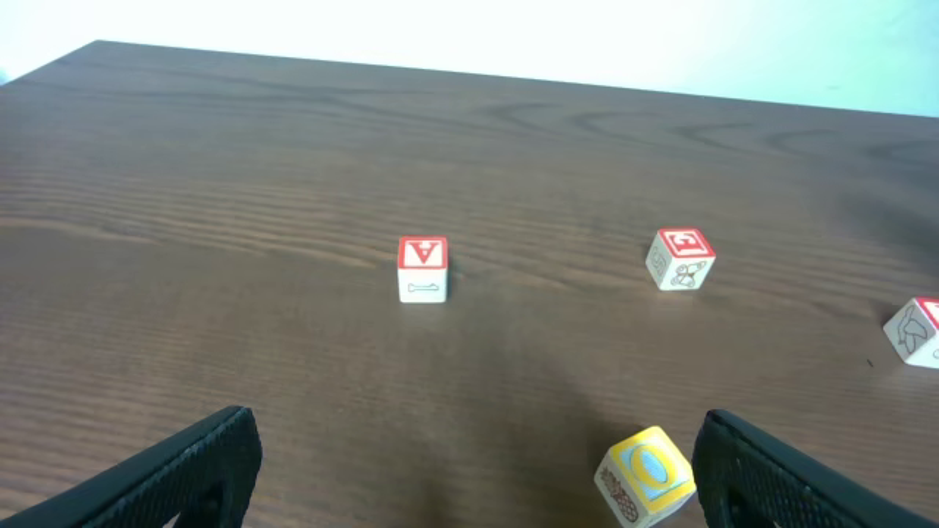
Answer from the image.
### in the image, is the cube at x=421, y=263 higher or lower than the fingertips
higher

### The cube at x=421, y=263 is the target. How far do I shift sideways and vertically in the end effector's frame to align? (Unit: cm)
left by 3.1 cm, then down by 5.4 cm

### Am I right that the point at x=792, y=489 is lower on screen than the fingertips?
yes

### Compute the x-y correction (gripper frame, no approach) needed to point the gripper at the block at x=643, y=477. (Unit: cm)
right by 7.3 cm, then down by 9.8 cm

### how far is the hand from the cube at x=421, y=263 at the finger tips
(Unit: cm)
approx 20.0 cm

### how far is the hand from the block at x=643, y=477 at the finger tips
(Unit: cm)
approx 14.1 cm

